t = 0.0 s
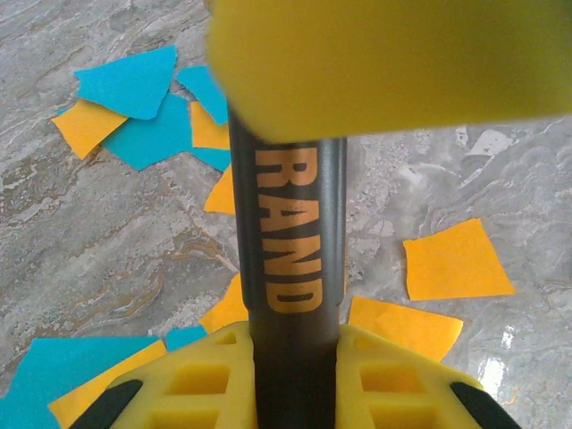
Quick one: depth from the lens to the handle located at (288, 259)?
6.7 centimetres
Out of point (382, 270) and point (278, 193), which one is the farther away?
Point (382, 270)
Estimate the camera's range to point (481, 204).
24.0 centimetres
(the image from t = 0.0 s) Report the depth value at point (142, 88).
26.3 centimetres
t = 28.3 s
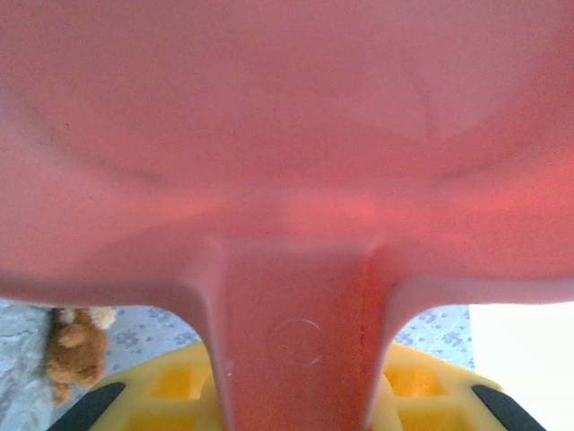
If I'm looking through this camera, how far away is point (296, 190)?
7.1 centimetres
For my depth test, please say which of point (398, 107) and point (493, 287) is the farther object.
Point (398, 107)
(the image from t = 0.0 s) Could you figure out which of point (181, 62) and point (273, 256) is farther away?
Point (181, 62)
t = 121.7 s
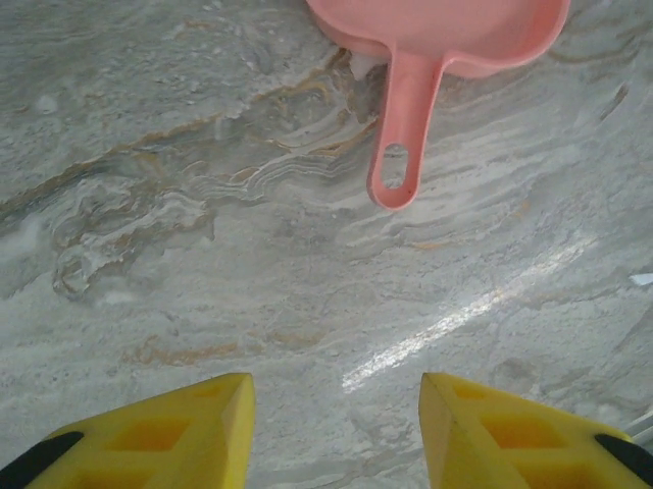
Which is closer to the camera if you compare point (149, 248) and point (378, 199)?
Point (378, 199)
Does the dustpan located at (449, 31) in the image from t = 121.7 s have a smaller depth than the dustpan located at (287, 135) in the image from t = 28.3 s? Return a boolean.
False
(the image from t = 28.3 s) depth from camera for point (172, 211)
6.6 centimetres
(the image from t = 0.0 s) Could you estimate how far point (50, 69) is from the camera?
27.1 centimetres
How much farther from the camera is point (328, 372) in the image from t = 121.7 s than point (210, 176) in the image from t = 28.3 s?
17.6 centimetres
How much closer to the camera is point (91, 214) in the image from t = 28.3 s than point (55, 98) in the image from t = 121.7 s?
15.6 centimetres
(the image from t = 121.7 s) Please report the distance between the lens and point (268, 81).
22.3 centimetres
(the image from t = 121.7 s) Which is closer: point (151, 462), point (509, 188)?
Point (151, 462)
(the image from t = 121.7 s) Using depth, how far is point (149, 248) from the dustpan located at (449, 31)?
21.2 centimetres
